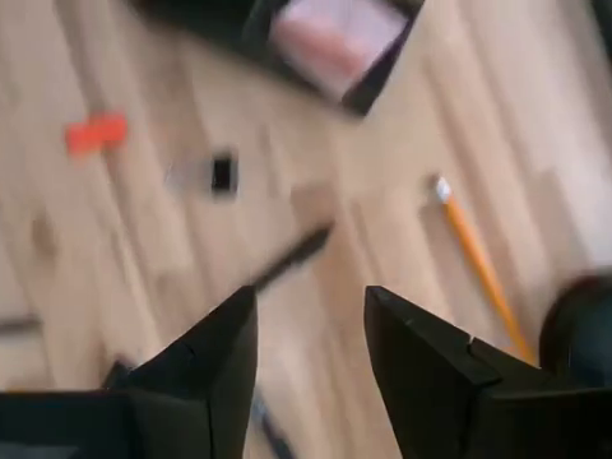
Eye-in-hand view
teleop check: sideways distance from claw to the pencil at (480, 262)? Report lengths in inches. A rough figure will do. right: 6
The pencil at (480, 262) — how far ahead of the fingertips along the approach axis? Report lengths in inches. A rough figure will do. 8
